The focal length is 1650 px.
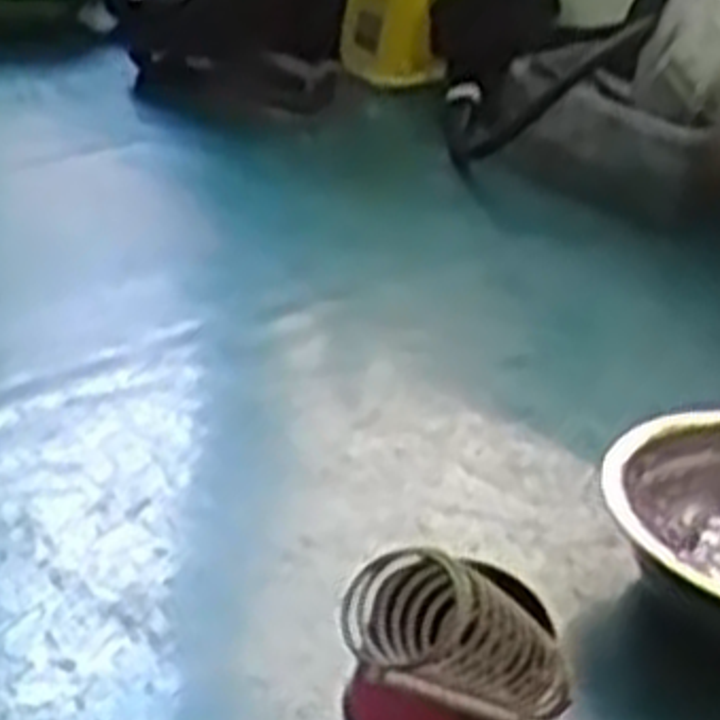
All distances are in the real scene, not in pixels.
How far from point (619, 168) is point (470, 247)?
0.087 metres

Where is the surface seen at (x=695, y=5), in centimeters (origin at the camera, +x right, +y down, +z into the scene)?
(16.0, -16.9, 82.6)

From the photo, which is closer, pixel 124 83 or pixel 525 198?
pixel 525 198

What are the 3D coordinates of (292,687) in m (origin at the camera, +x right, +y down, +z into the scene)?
(-0.020, 0.099, 0.496)

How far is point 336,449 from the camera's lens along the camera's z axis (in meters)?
0.615

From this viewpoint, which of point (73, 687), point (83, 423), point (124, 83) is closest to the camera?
point (73, 687)

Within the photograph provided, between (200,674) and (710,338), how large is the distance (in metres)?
0.338

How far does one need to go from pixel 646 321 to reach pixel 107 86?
347 millimetres

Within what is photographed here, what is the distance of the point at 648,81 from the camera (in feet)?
2.786

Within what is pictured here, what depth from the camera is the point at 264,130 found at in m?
0.906

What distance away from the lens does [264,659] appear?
50.8 cm

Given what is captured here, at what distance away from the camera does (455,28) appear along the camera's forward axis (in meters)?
0.950

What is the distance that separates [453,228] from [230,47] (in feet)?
0.657

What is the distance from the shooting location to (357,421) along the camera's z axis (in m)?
0.635

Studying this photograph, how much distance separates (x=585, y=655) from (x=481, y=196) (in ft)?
1.189

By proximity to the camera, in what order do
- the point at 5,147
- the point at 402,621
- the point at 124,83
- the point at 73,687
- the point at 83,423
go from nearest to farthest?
the point at 402,621
the point at 73,687
the point at 83,423
the point at 5,147
the point at 124,83

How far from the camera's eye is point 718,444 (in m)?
0.579

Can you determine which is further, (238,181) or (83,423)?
(238,181)

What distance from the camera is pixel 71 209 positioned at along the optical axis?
78.2 centimetres

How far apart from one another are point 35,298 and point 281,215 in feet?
0.566

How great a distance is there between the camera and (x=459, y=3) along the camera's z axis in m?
0.949

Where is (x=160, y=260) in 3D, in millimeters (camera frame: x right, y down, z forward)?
(-91, -46, 753)

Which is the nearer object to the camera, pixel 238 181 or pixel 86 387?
pixel 86 387
